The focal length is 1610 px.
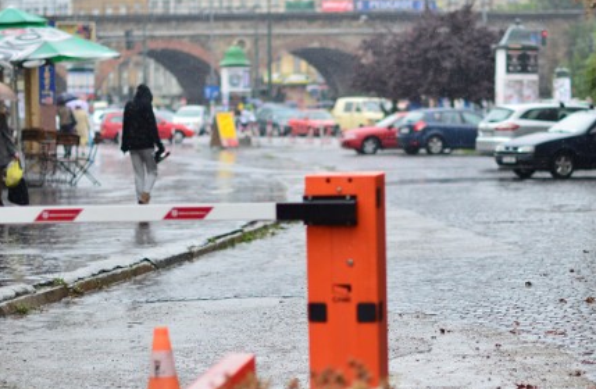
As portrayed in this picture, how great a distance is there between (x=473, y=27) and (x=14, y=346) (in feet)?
203

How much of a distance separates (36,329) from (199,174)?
81.7 ft

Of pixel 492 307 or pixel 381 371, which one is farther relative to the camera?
pixel 492 307

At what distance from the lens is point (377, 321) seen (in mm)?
6991

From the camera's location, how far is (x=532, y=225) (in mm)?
20798

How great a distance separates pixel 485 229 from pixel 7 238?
5.94m

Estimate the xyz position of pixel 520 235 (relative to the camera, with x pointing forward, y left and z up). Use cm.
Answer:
(1929, -267, -49)

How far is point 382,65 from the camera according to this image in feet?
254

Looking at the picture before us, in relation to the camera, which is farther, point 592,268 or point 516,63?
point 516,63

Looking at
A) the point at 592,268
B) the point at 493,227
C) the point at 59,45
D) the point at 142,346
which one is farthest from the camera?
the point at 59,45

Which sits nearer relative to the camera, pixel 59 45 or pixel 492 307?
pixel 492 307

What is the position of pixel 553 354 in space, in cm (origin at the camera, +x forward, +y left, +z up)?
(998, -159, -100)

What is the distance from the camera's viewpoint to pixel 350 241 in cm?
692

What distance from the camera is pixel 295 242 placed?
752 inches

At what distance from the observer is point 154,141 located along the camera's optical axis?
22522 millimetres

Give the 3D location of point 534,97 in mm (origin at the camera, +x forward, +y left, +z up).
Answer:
(57125, -8386, 3429)

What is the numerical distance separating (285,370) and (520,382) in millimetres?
1413

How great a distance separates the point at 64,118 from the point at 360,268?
35.5 meters

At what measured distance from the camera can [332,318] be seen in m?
7.07

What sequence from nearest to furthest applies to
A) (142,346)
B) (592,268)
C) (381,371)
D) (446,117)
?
(381,371), (142,346), (592,268), (446,117)

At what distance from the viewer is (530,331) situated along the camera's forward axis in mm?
11076

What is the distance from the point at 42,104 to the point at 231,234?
2290 cm

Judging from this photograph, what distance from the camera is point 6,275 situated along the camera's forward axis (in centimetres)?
1448
